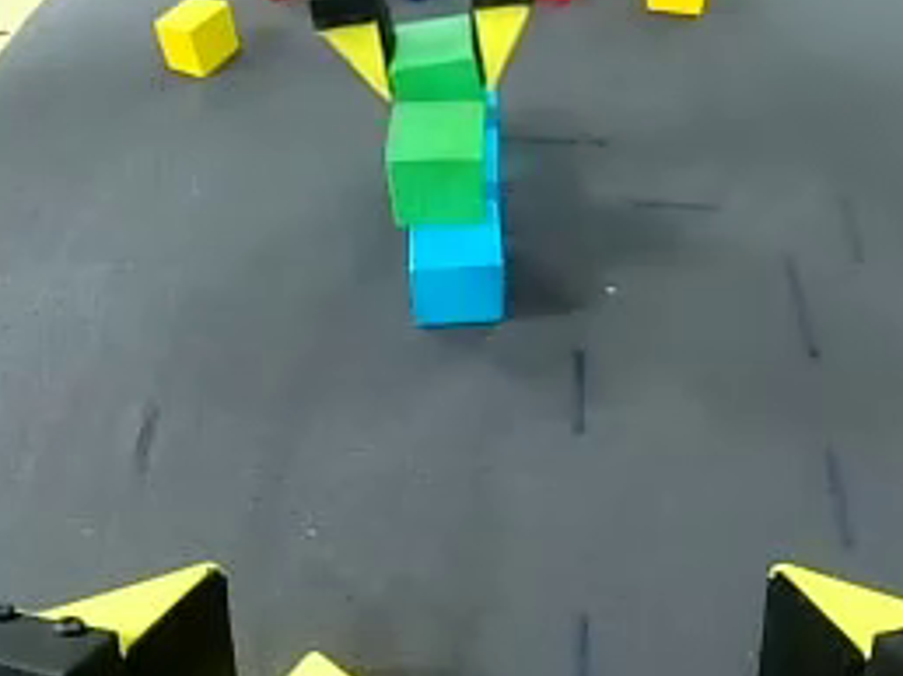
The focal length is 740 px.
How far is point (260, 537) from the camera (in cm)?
20.6
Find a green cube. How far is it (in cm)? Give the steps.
Pixel: (435, 148)
Endpoints: (435, 103), (435, 225)
Size in pixels = 225 - 103 = 122 px
Actual size ≈ 3.9 cm
Distance from the camera = focal length · actual size / size in pixels = 740 · 3.9 / 122 = 23.7 cm
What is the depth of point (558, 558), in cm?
20.4
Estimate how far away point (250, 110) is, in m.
0.328
